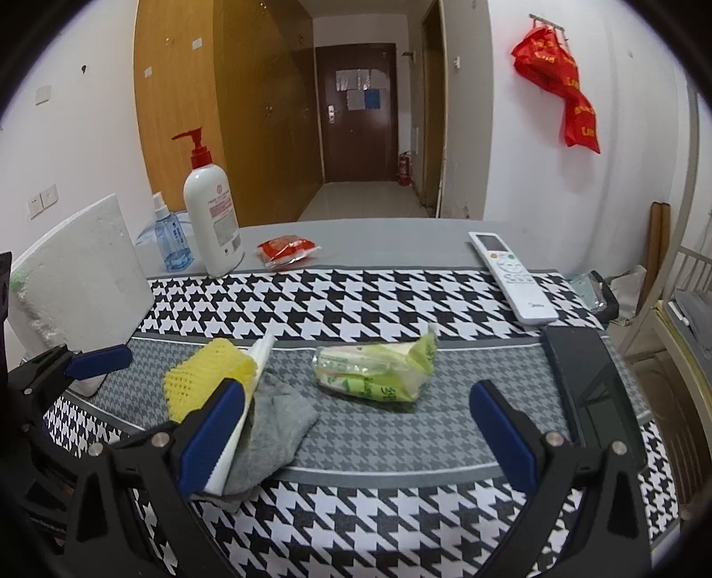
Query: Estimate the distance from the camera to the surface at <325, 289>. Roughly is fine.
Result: 30 cm
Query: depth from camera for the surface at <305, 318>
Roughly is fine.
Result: 26 cm
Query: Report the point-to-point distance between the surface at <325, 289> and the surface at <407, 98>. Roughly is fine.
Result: 368 cm
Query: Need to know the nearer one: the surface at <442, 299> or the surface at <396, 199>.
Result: the surface at <442, 299>
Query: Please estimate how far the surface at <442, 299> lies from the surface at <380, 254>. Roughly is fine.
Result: 11 cm
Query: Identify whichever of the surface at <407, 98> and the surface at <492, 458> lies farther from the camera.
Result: the surface at <407, 98>
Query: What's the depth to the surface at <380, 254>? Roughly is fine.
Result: 35 cm
